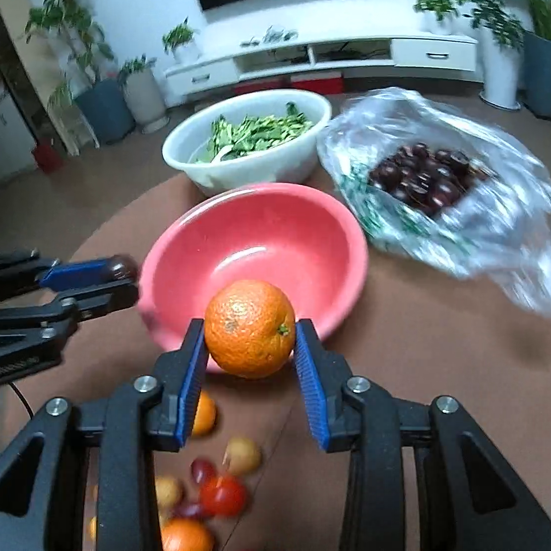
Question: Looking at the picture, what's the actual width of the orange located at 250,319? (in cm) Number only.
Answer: 3.4

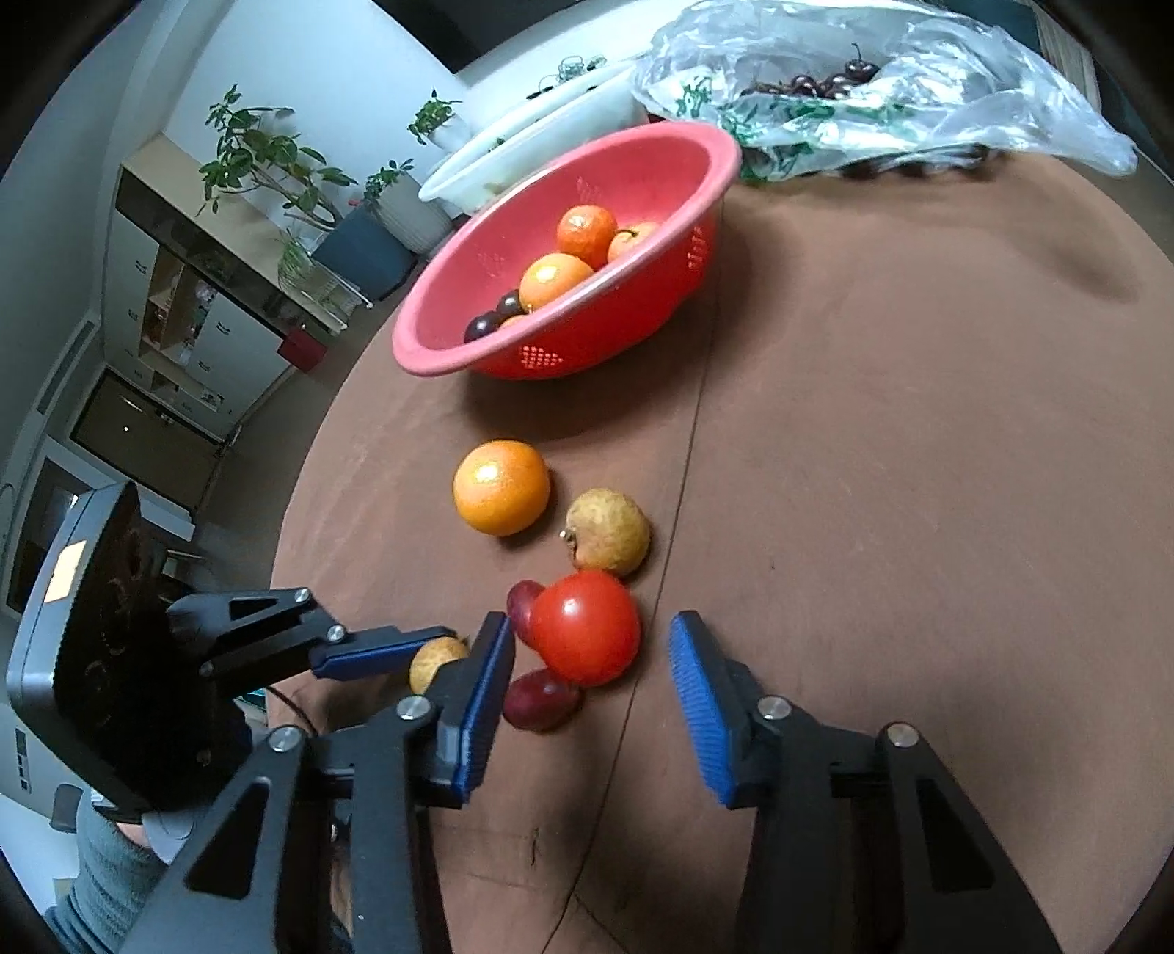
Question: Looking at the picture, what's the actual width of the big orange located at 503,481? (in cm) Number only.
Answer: 3.7

